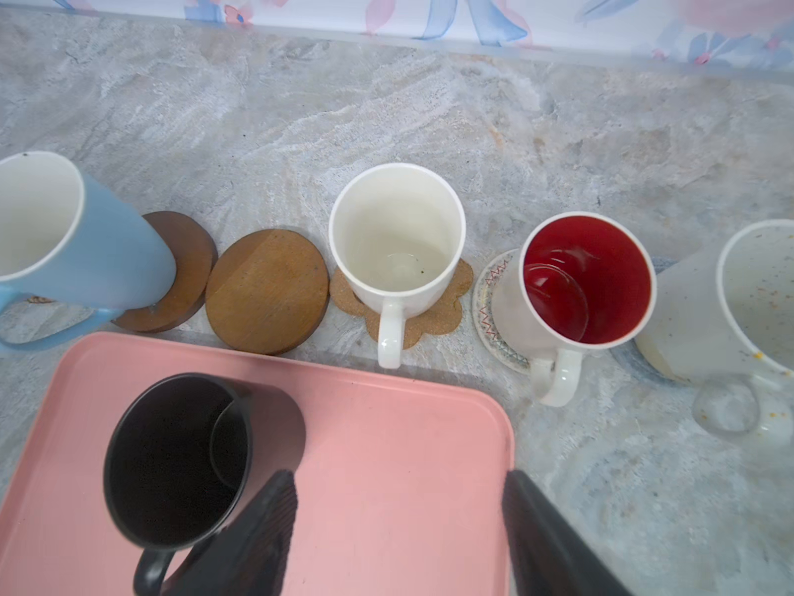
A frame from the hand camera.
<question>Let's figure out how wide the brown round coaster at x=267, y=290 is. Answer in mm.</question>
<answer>107 millimeters</answer>
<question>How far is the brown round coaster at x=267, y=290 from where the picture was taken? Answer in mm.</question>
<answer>294 millimeters</answer>
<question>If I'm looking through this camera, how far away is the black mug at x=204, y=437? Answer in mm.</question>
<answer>256 millimeters</answer>
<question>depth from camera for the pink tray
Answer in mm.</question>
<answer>259 millimeters</answer>
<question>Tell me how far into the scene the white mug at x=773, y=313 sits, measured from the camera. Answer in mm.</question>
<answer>236 millimeters</answer>
